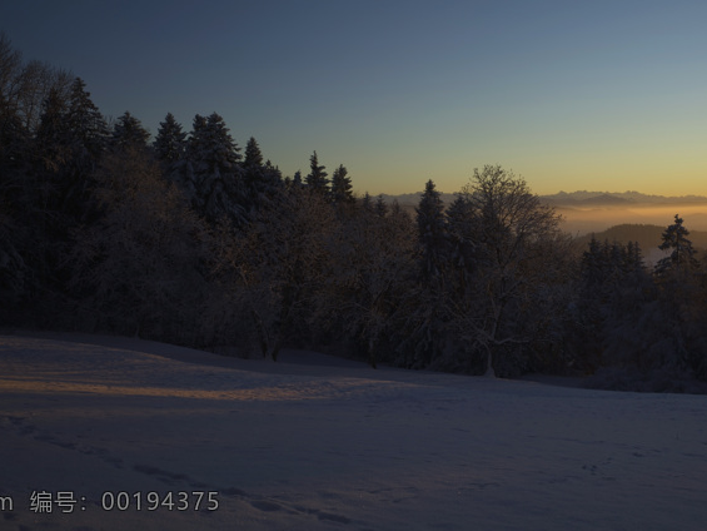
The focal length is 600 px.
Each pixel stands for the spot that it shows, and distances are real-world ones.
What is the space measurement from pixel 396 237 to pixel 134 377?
684 inches

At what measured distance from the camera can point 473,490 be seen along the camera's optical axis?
22.6 ft

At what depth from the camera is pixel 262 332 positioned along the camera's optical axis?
34827 mm

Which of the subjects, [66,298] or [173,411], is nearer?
[173,411]

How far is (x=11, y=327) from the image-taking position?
40.4 m

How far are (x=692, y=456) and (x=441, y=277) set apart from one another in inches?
1208

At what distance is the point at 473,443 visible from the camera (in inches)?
388

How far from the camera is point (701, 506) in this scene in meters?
6.33

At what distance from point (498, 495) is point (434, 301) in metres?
32.5

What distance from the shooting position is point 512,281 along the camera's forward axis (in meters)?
30.4

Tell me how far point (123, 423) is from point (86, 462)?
9.14ft

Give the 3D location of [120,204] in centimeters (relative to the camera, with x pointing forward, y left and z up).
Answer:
(3605, 1222, 333)

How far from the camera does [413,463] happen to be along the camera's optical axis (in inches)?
323

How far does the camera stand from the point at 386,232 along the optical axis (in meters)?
32.9

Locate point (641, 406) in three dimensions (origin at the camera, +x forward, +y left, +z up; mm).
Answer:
(14566, -7556, -3715)

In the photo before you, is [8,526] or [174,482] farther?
[174,482]

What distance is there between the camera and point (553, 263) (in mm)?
29647

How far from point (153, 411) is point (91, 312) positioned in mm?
30036

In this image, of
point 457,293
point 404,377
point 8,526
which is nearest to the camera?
point 8,526

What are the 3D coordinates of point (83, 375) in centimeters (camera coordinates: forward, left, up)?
(1789, 698, -294)

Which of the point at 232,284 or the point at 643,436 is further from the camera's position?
the point at 232,284

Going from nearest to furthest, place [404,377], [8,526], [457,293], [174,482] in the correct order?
[8,526], [174,482], [404,377], [457,293]

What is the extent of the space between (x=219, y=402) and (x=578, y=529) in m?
9.75
